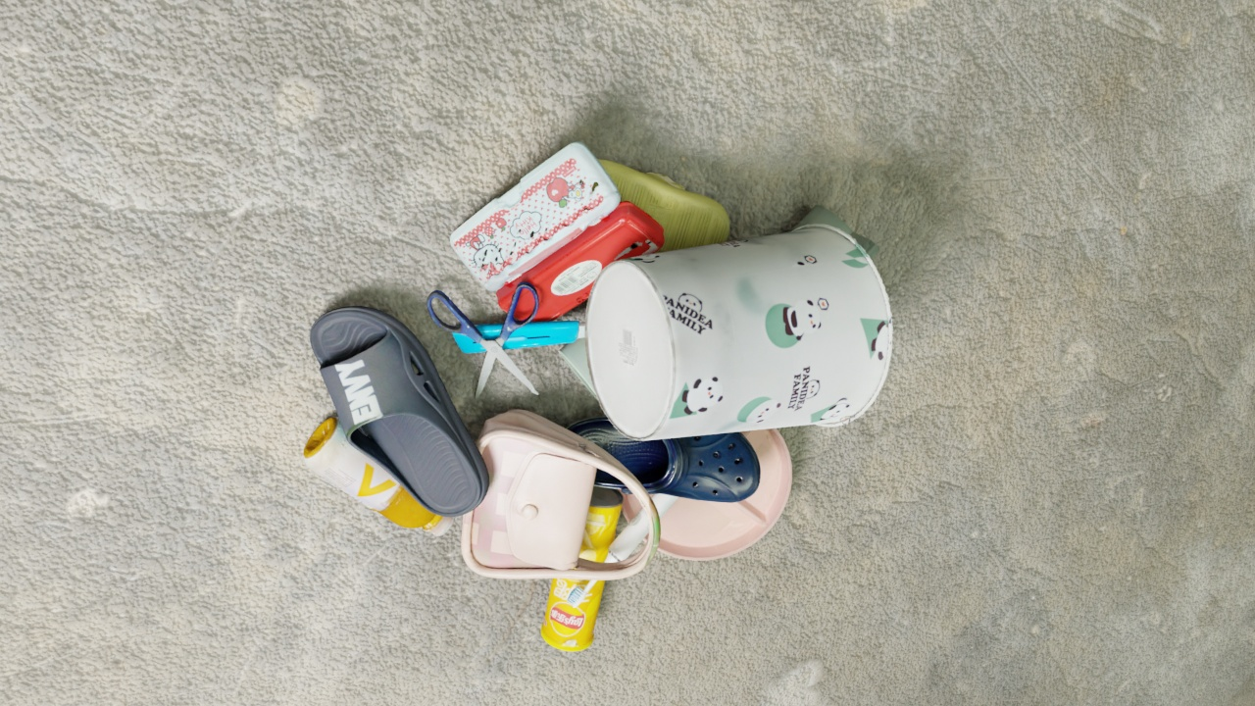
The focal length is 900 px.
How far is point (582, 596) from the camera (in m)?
1.124
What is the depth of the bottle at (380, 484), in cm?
102.9
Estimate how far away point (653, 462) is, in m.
1.033
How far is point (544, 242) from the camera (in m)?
0.938
